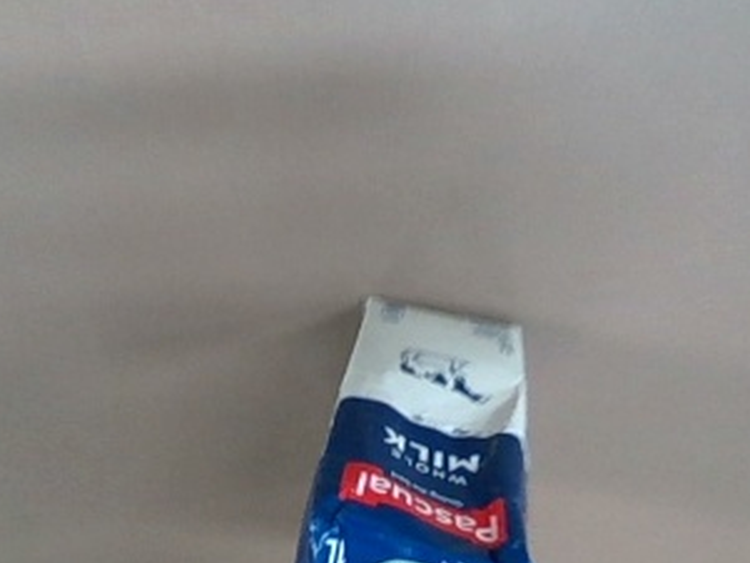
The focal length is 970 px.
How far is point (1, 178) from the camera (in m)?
0.460
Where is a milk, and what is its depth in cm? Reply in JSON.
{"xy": [409, 556], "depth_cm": 29.7}
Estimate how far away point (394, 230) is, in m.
0.452
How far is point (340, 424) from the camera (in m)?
0.357
